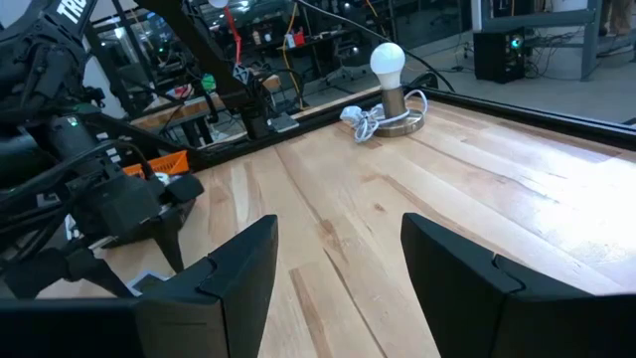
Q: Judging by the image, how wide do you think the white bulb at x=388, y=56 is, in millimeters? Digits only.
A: 58
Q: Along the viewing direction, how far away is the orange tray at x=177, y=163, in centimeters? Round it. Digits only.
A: 59
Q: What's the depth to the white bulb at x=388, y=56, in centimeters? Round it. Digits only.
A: 57
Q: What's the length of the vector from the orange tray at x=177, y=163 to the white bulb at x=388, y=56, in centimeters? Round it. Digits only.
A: 42
